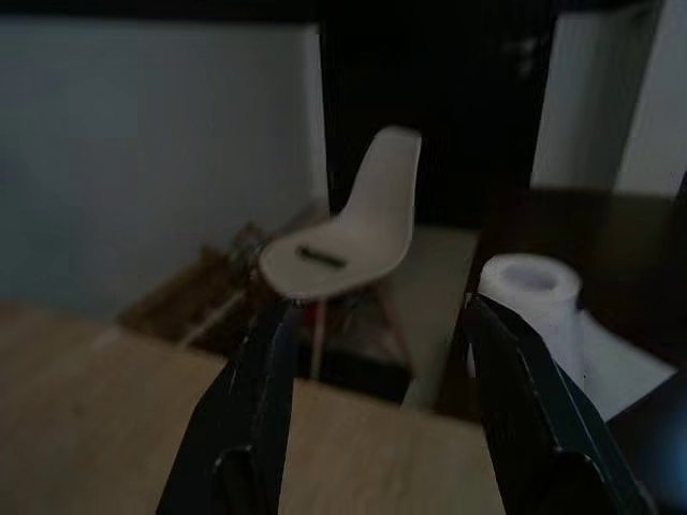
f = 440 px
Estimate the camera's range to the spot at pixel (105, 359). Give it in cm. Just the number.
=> 37.5
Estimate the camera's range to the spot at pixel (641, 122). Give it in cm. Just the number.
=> 101.7
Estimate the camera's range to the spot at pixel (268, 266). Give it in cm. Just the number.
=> 112.3
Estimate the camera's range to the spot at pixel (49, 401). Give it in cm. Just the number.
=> 33.2
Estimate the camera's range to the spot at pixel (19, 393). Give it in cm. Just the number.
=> 34.1
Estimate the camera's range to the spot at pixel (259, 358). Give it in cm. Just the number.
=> 8.0
